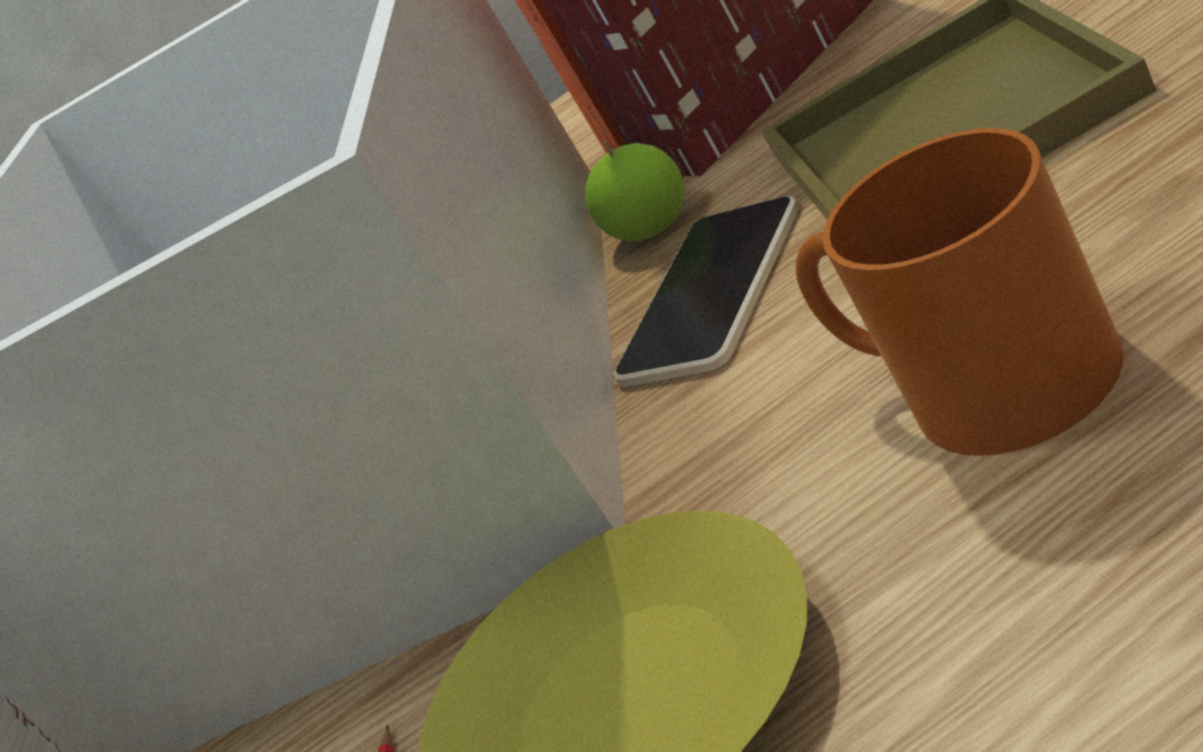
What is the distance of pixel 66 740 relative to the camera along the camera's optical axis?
73.8 centimetres

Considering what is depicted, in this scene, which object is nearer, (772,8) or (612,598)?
(612,598)

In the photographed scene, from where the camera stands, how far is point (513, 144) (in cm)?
84.9

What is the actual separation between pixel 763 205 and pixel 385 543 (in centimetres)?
31.2

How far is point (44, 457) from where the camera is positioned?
2.143 ft

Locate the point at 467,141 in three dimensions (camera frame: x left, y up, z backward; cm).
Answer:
(6.6, 11.6, -75.7)

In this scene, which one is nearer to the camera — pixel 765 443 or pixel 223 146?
pixel 765 443

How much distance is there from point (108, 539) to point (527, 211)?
0.27m

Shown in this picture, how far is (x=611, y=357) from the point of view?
833 millimetres

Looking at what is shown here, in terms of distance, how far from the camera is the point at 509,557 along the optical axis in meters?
0.69

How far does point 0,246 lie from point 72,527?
0.27 m

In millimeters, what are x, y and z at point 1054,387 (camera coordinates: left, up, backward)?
(-176, -5, -592)

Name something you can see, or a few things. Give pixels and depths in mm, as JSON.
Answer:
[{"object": "phone", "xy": [707, 293], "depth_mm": 817}]

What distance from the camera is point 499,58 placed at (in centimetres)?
91.9

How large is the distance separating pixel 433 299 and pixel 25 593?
9.55 inches

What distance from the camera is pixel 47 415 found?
2.108ft

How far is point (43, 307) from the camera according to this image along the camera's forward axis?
890mm

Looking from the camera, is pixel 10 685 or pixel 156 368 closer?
pixel 156 368
